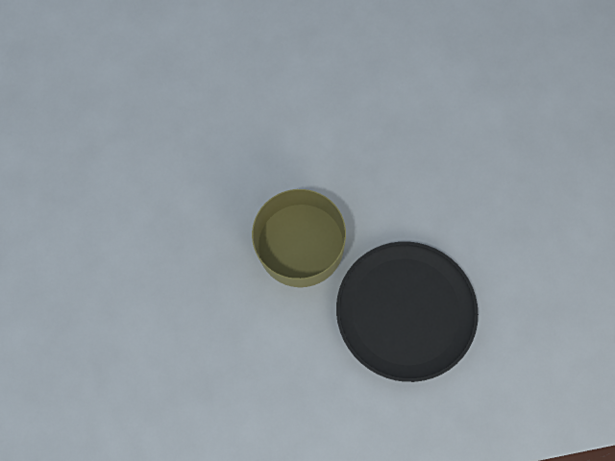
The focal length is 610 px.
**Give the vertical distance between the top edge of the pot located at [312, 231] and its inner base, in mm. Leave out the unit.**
46

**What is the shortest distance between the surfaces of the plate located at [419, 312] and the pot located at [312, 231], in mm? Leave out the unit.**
13

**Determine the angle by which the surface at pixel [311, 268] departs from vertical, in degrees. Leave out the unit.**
90

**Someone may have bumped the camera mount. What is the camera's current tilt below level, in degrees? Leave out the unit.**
73

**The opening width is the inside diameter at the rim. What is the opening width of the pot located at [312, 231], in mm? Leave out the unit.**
98

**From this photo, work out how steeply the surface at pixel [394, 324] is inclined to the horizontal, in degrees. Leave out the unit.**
0

